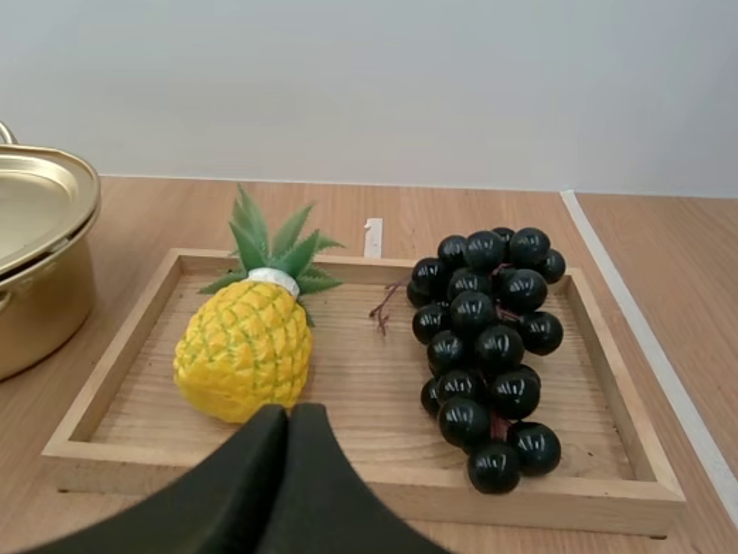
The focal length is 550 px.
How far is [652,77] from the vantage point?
42.4 centimetres

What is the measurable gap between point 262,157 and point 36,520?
32.7 cm

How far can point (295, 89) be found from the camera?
0.440m

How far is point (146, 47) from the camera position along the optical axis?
0.425m

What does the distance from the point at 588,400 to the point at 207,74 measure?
363mm

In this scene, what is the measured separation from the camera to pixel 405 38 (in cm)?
41.4

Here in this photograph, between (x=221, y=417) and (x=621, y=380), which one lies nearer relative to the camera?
(x=221, y=417)

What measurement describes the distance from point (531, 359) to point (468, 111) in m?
0.228

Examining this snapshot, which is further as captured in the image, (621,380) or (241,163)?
(241,163)

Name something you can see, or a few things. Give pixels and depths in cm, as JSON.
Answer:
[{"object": "tray", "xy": [548, 505], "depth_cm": 22.4}, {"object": "grapes", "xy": [485, 352], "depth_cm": 24.1}]

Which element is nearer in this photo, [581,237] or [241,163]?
[581,237]

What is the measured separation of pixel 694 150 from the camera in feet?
1.497

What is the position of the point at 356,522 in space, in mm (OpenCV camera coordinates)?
(-2, 29, 66)

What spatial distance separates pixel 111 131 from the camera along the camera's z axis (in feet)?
1.532

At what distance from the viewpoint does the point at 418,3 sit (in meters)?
0.399

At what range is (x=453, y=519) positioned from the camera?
0.231 meters

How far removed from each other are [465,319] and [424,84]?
248 millimetres

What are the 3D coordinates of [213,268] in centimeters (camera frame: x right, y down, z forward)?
(-10.0, -0.5, 35.3)
